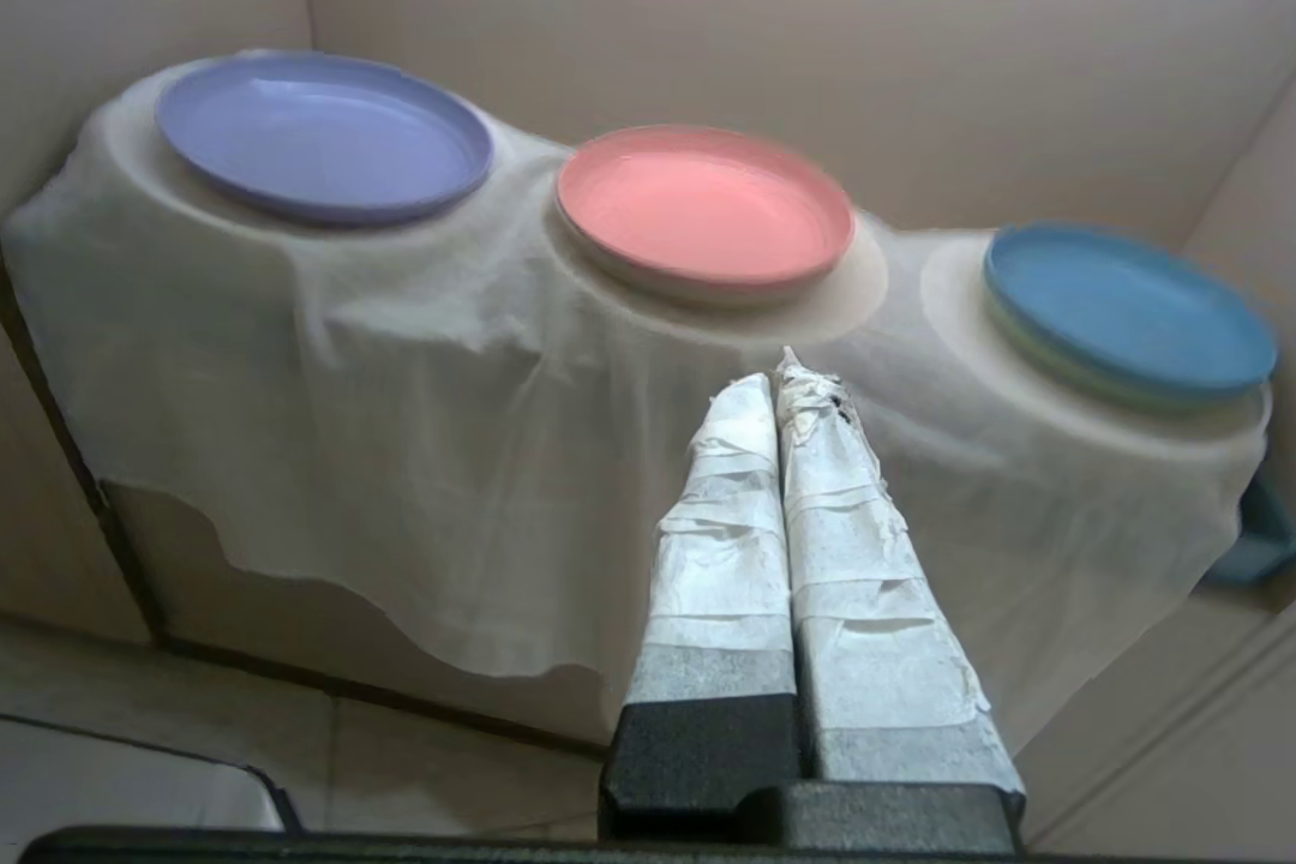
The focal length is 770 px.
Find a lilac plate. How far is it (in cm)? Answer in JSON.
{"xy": [327, 136], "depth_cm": 51.0}
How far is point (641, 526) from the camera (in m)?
0.48
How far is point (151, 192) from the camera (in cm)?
42.7
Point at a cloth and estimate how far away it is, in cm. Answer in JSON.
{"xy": [401, 394], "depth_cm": 44.8}
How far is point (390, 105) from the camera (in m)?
0.56
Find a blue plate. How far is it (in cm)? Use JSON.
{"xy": [1105, 298], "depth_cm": 55.6}
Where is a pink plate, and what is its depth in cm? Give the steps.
Pixel: (694, 202)
Edges: (568, 162), (843, 253)
Size in pixels = √((843 − 568)² + (253 − 162)²) = 290 px
Real size ≈ 19.4 cm
Depth = focal length × real size / size in pixels = 770 × 19.4 / 290 = 51.5 cm
